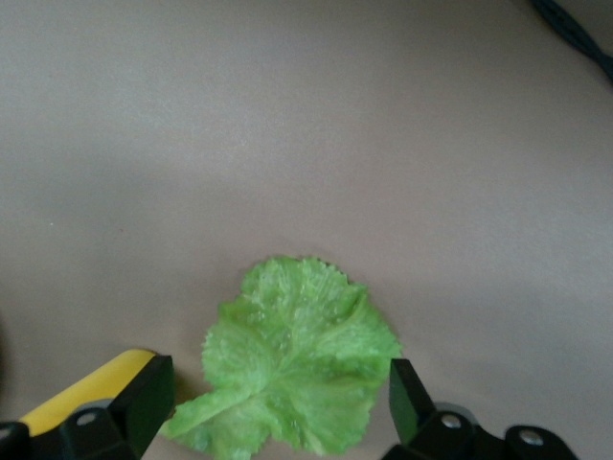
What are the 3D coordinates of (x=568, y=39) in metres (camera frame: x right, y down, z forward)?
(0.153, -0.113, 0.217)

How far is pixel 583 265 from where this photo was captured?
0.22 meters

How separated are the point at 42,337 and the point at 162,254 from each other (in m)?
0.11

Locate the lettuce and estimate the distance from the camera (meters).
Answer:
(287, 369), 0.234 meters

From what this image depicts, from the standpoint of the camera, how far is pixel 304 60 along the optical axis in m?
0.23

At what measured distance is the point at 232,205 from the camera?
243 millimetres

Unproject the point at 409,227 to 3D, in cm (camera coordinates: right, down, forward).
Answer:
(6.3, -0.3, 23.3)

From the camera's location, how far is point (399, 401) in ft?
0.43

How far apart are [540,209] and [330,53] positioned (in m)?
0.16

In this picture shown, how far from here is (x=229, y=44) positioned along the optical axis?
23.8cm

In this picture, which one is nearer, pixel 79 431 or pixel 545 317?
pixel 79 431

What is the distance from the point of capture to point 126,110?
24.7 centimetres

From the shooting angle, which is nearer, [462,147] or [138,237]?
[462,147]

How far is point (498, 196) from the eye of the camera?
227 millimetres

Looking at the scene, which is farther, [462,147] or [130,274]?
[130,274]

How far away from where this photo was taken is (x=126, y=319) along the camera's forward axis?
25.5cm

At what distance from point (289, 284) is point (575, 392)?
0.624ft

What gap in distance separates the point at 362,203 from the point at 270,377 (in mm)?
124
